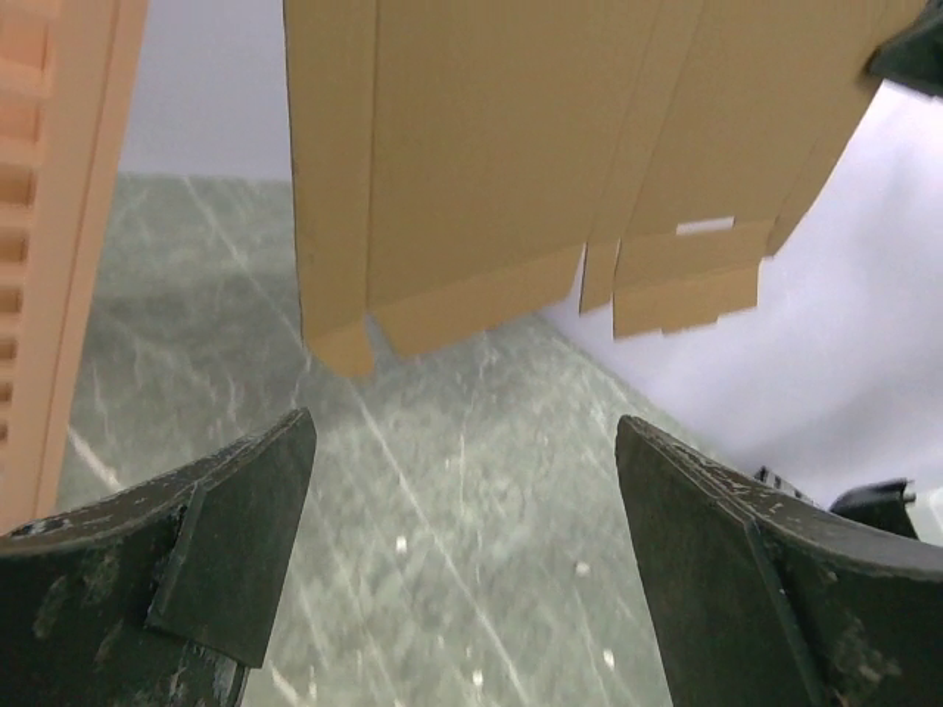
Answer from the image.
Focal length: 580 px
> What's the distance from the claw tips to the cardboard @ (482, 140) in centimetres? A rough figure will do.
12
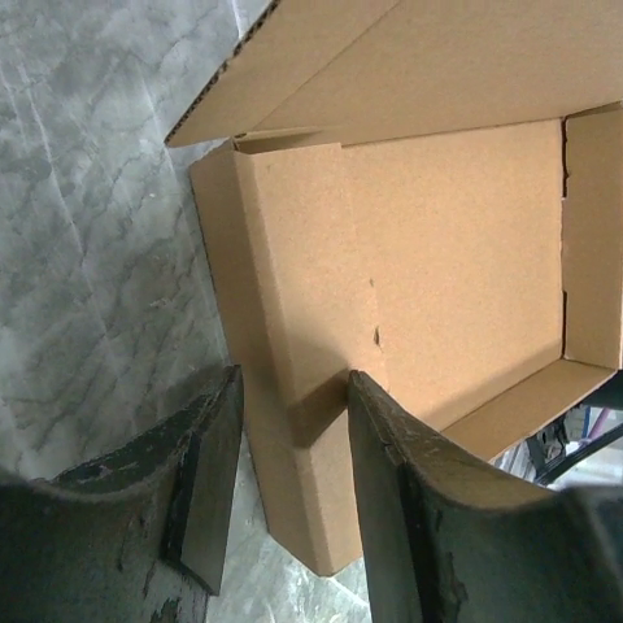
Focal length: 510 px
> What's the distance from the claw tips to the box @ (412, 204) in centimetres? A rough figure will do.
9
